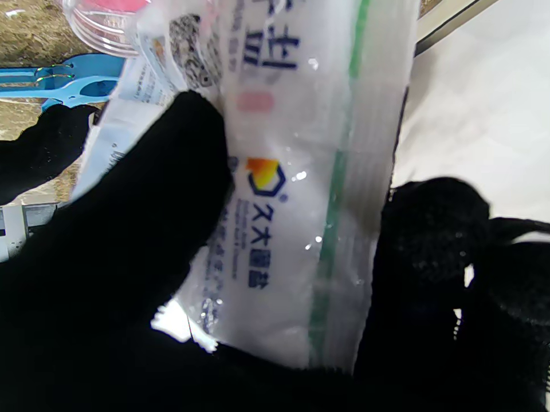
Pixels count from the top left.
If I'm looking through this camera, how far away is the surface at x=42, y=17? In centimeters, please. roughly 31.1 cm
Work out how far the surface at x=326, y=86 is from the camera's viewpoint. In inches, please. roughly 2.5 in
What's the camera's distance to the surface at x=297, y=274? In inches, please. roughly 2.6 in
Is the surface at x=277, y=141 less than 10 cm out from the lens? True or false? true
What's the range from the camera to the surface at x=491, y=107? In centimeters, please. roughly 40.3 cm
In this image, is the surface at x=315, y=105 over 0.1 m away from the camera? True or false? false
